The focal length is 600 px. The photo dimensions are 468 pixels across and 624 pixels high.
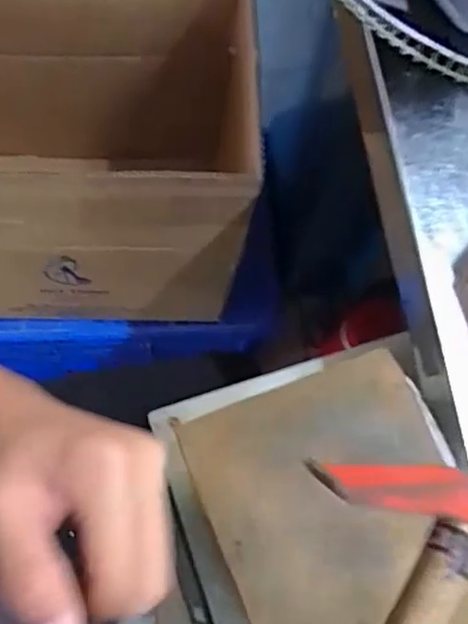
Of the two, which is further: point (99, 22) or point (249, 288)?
point (249, 288)

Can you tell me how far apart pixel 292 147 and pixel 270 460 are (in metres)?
0.84

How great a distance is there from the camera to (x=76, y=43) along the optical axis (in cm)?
81.4

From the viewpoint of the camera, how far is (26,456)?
0.21 meters

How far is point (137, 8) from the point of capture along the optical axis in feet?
2.54

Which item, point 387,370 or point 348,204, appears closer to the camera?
point 387,370

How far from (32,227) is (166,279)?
0.20 metres

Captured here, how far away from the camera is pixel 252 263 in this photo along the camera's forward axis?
3.841ft

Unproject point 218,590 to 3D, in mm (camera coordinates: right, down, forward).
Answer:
(-12, 237, 477)

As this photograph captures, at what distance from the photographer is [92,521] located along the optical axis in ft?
0.64

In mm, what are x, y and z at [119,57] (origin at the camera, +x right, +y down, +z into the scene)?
(-156, -326, 851)

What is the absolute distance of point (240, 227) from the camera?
2.330ft

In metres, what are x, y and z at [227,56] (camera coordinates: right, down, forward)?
(-0.015, -0.322, 0.861)

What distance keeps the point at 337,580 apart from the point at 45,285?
0.60m

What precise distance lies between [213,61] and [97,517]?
2.555 ft

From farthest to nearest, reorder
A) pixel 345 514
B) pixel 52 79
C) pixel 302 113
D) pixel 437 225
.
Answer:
pixel 302 113 > pixel 52 79 > pixel 437 225 > pixel 345 514

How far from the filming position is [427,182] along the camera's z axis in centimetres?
49.9

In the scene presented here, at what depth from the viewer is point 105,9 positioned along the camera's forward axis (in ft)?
2.52

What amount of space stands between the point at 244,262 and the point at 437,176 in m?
0.69

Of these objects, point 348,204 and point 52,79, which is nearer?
point 52,79

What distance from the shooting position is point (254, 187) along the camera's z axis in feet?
2.13

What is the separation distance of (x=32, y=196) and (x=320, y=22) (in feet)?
1.86

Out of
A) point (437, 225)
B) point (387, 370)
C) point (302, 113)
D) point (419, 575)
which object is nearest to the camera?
point (419, 575)
